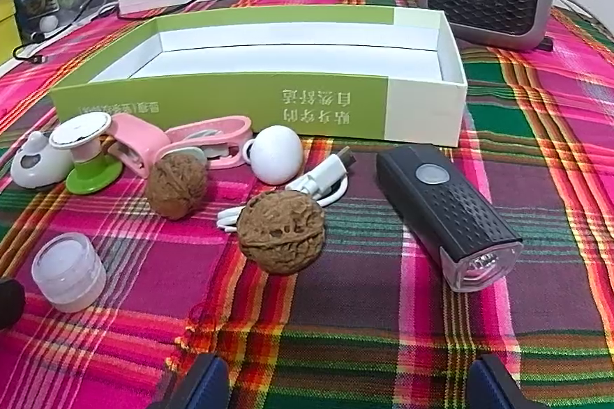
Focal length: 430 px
Which side of the walnut, right or left as the camera sees it, would you poke so that it slides closer to the black torch?
left
Does moving the walnut a short way to the right in the image take it farther from the black torch?
no
Suppose a haze effect is added that grows stronger toward the bottom of the picture; which of the walnut or the white ball looks hazier?
the walnut
Sliding a ruler held flat across the picture from its top edge downward, which of the white ball or the walnut does the ruler reach first?
the white ball
